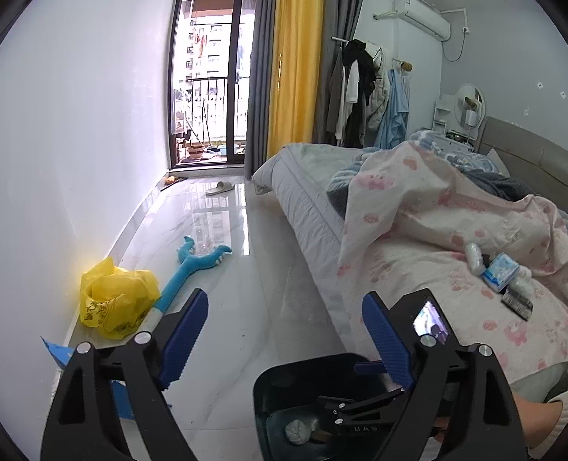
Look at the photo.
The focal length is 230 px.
Which is the more distant of point column 319, row 194 and point column 440, row 118? Reply in plain English. Point column 440, row 118, I'd say.
How far away does point column 410, row 80 sit from the point where this was shot, in millimetres? Reply in plain English. I'd estimate 1834 mm.
Point column 308, row 357 nearer to the lens than point column 130, row 267? (Y/N) Y.
Point column 306, row 83 or point column 253, row 353, farther from camera? Reply in plain English. That would be point column 306, row 83.
